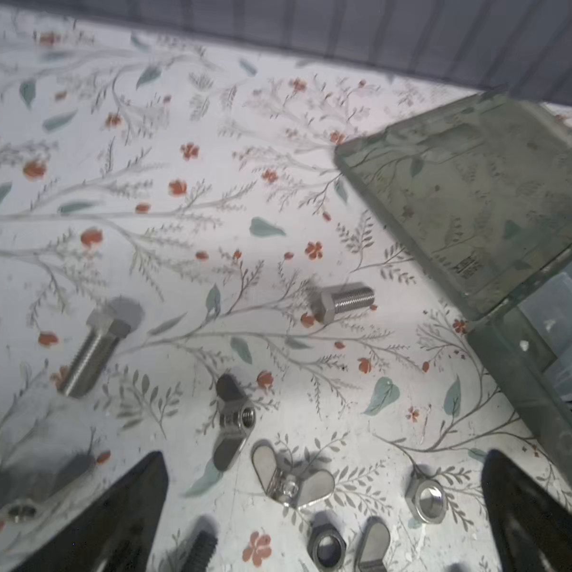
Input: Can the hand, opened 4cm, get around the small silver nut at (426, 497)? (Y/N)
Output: Y
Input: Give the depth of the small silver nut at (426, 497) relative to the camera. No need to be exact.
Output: The depth is 22cm.
